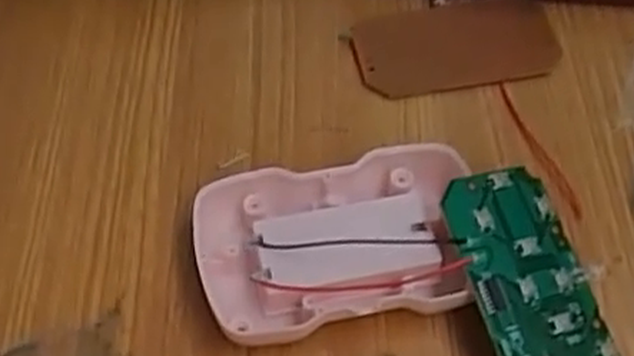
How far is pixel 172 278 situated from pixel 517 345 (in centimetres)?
10.4

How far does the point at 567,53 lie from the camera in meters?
0.33

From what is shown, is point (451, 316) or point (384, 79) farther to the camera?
point (384, 79)

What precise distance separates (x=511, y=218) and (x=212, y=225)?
0.09 meters

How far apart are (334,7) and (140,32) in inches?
2.98

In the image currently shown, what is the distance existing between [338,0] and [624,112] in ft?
0.38

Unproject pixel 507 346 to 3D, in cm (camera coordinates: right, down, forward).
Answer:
(5.3, 4.7, 24.5)

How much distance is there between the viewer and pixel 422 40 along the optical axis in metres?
0.32

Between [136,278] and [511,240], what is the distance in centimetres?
11.5

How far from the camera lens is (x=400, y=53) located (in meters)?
0.32

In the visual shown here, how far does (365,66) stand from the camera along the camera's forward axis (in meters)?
0.32

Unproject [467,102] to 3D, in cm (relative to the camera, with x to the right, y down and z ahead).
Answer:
(5.4, -2.7, 31.3)

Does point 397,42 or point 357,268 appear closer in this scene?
point 357,268

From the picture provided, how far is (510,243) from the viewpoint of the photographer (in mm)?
258

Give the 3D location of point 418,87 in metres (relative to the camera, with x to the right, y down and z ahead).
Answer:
(0.037, -0.033, 0.315)

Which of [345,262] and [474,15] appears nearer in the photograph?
[345,262]

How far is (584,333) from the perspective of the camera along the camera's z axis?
9.97 inches

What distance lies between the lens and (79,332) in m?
0.26

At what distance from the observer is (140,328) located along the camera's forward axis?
26.0 cm

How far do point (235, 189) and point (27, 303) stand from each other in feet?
0.24

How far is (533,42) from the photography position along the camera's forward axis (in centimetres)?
32.5
